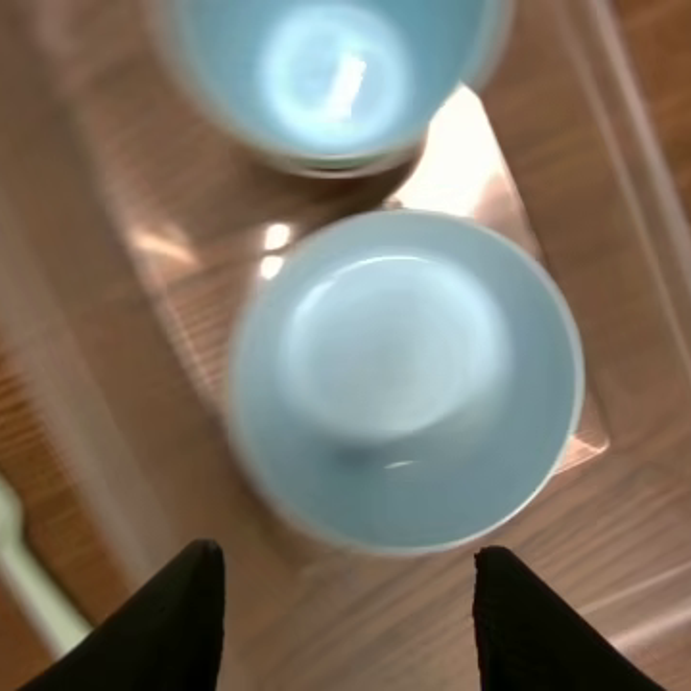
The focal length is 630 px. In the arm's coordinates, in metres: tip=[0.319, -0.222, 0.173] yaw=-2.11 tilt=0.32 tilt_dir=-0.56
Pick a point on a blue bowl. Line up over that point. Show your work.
Blue bowl: at (409, 373)
Going straight down, the gripper lands at: (348, 377)
Error right in the image ≈ 0.025 m
Error up in the image ≈ 0.002 m
Image right, in the arm's axes = (cos(yaw), sin(yaw)) = (cos(-2.11), sin(-2.11)) = (-0.513, -0.858)
Image up, in the arm's axes = (-sin(yaw), cos(yaw)) = (0.858, -0.513)
Move = error right × image right + error up × image up = 0.025 × (-0.513, -0.858) + 0.002 × (0.858, -0.513) = (-0.011, -0.022) m
Target = tip + move = (0.319, -0.222) + (-0.011, -0.022) = (0.308, -0.244) m
Distance to move = √((-0.011)² + (-0.022)²) = 0.025 m
Lined up before moving (within 0.02 m)? 0.025 ≥ 0.02, so no
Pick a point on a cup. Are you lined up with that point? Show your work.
Cup: at (323, 77)
Going straight down, the gripper lands at: (348, 377)
Error right in the image ≈ -0.010 m
Error up in the image ≈ 0.110 m
Image right, in the arm's axes = (cos(yaw), sin(yaw)) = (cos(-2.11), sin(-2.11)) = (-0.513, -0.858)
Image up, in the arm's axes = (-sin(yaw), cos(yaw)) = (0.858, -0.513)
Move = error right × image right + error up × image up = -0.010 × (-0.513, -0.858) + 0.110 × (0.858, -0.513) = (0.100, -0.048) m
Target = tip + move = (0.319, -0.222) + (0.100, -0.048) = (0.419, -0.270) m
Distance to move = √(0.100² + (-0.048)²) = 0.111 m
Lined up (within 0.02 m)? 0.111 ≥ 0.02, so no
